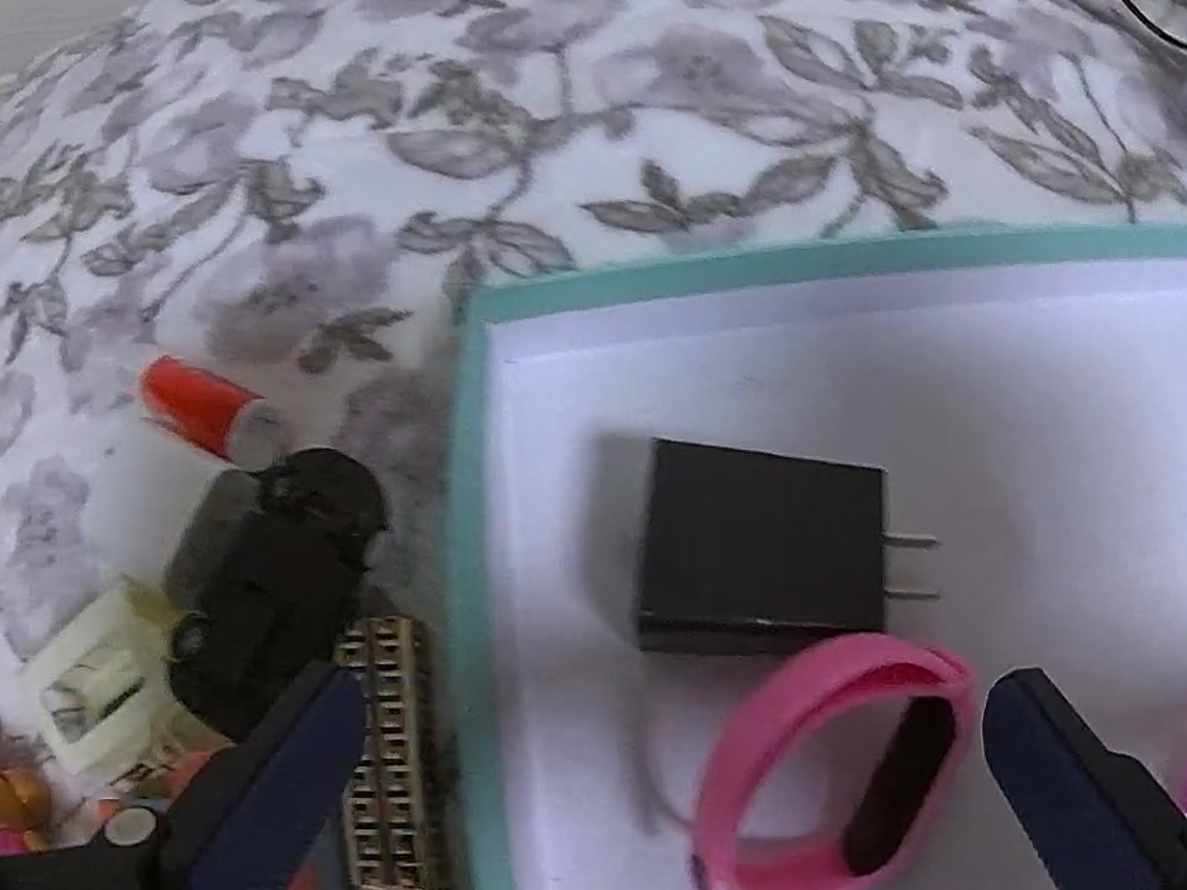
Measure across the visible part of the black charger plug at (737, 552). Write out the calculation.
Actual size ~ 5.0 cm
Edge pixels: (640, 543), (885, 568)
Size in the image = sqrt((885 - 640)**2 + (568 - 543)**2) = 246 px
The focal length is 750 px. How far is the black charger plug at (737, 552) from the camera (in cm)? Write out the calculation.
Depth = focal length * actual size / size in the image = 750 * 5.0 / 246 = 15.2 cm
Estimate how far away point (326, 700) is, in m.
0.092
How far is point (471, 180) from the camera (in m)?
0.231
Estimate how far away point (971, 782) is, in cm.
15.0
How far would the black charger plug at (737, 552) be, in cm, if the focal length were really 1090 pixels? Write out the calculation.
Depth = focal length * actual size / size in the image = 1090 * 5.0 / 246 = 22.2 cm
